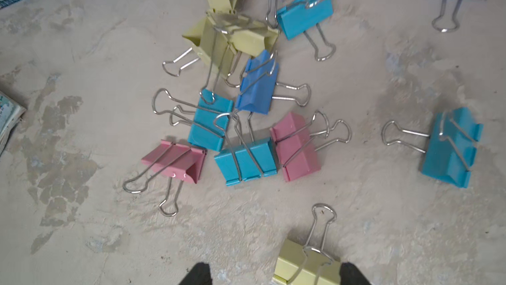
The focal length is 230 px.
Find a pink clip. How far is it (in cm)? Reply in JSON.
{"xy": [185, 170], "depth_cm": 20.8}
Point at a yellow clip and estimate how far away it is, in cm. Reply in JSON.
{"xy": [306, 269], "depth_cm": 17.3}
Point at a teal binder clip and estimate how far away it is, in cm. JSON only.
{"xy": [455, 135], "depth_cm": 17.2}
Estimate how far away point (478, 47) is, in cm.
20.2
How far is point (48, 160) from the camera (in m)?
0.275
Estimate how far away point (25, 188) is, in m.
0.274
